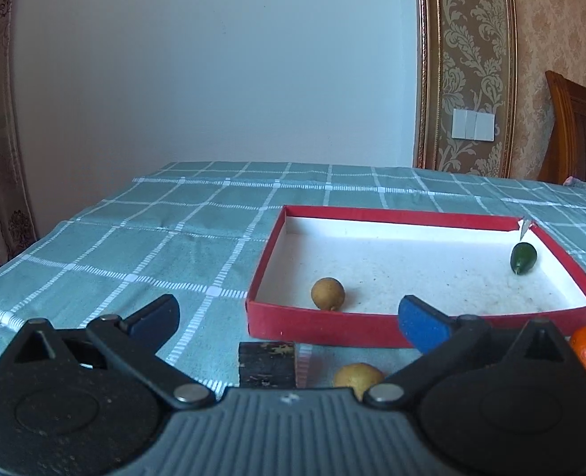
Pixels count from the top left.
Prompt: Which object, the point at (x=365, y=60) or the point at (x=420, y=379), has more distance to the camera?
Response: I think the point at (x=365, y=60).

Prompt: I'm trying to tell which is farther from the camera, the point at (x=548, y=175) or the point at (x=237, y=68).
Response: Looks like the point at (x=548, y=175).

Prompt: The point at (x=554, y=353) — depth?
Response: I'd say 6.7 cm.

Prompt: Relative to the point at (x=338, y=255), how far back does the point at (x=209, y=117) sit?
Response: Close to 49.6 cm.

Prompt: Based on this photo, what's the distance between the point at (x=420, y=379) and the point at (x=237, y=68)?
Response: Somewhere around 88.8 cm.

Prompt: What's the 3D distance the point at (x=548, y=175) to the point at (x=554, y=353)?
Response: Close to 131.2 cm.

